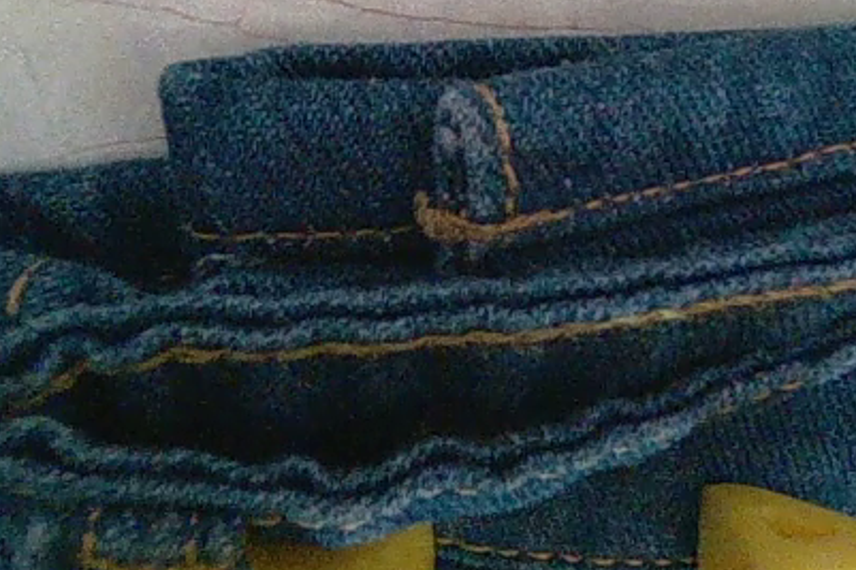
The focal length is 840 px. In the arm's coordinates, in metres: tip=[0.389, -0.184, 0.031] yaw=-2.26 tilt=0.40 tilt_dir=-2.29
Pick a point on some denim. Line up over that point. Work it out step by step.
Denim: at (511, 293)
Going straight down, the gripper lands at: (556, 529)
Error right in the picture ≈ -0.005 m
Error up in the picture ≈ 0.033 m
Picture right, in the arm's axes = (cos(yaw), sin(yaw)) = (cos(-2.26), sin(-2.26)) = (-0.636, -0.772)
Picture up, in the arm's axes = (-sin(yaw), cos(yaw)) = (0.772, -0.636)
Move = error right * picture right + error up * picture up = -0.005 * (-0.636, -0.772) + 0.033 * (0.772, -0.636) = (0.029, -0.017) m
New position = tip + move = (0.389, -0.184) + (0.029, -0.017) = (0.418, -0.201) m
Length of the move = sqrt(0.029^2 + (-0.017)^2) = 0.034 m
Lined up already (within 0.02 m)? 0.034 >= 0.02, so no
